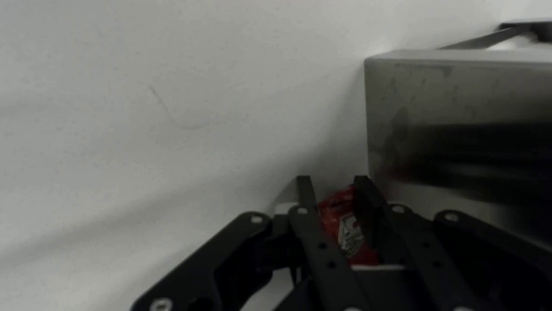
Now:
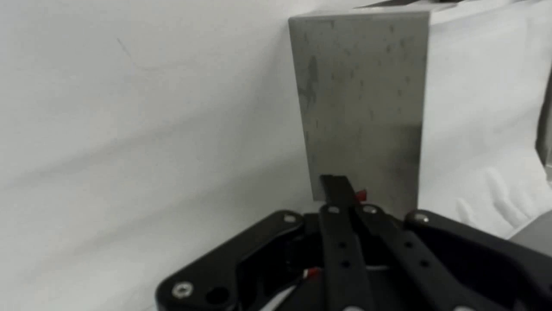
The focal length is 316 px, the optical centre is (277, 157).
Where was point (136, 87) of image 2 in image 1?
[169, 152]
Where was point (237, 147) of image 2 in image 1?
hidden
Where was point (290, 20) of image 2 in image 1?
[366, 61]
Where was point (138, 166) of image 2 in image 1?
[164, 254]
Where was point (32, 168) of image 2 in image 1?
[18, 269]
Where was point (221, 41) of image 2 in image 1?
[283, 90]
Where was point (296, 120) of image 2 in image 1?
hidden
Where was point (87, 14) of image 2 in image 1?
[110, 56]
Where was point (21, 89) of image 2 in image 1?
[8, 163]
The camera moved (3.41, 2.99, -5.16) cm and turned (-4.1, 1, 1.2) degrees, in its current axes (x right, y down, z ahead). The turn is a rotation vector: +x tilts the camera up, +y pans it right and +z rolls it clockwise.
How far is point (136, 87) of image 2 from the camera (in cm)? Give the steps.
Same point in image 1: (169, 152)
Lens distortion: small
Corrected for the turn = (169, 152) rotated by (4.1, -1, -1.2) degrees = (162, 132)
Disparity in y = 132 - 87 = 45 px
Pixels from centre = 132 - 157 = -25 px
Depth = (focal length * move down - pixels from centre * move ahead) / disparity = (316 * 2.99 - (-25) * (-5.16)) / 45 = (944.84 - 129) / 45 = 815.84 / 45 = 18.1 cm
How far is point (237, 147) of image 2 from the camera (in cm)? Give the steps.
Same point in image 1: hidden, so can't triangulate
Depth ≈ 22.9 cm
